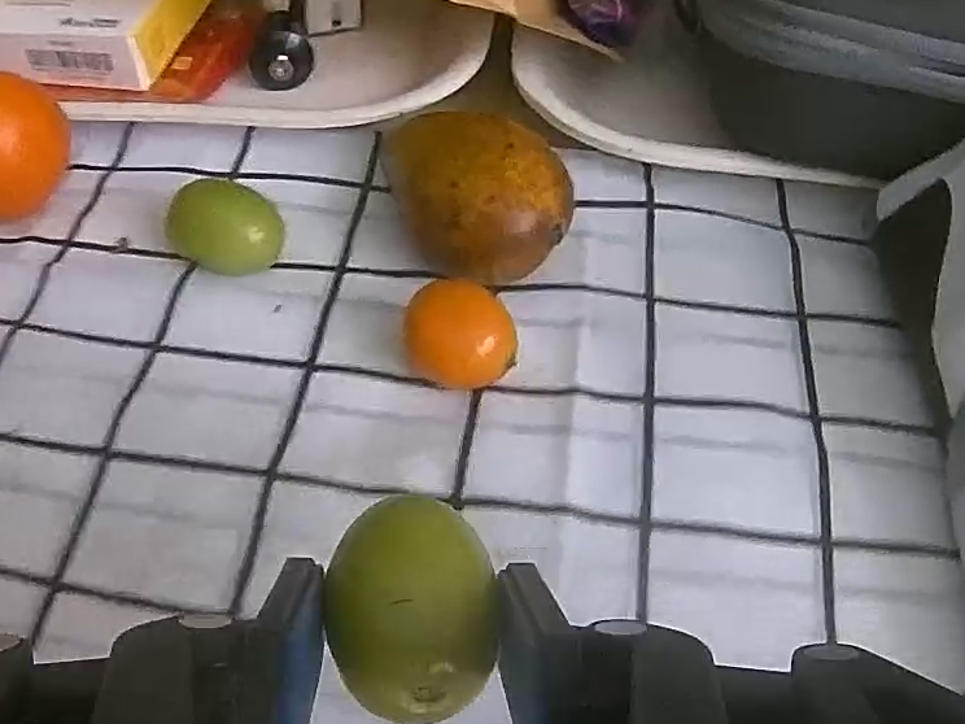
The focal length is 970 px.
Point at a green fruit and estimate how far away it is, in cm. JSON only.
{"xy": [411, 622], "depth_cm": 12.9}
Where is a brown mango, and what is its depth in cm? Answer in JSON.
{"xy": [484, 193], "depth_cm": 26.8}
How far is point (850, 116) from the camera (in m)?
0.266
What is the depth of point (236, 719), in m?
0.098
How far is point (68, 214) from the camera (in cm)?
31.5
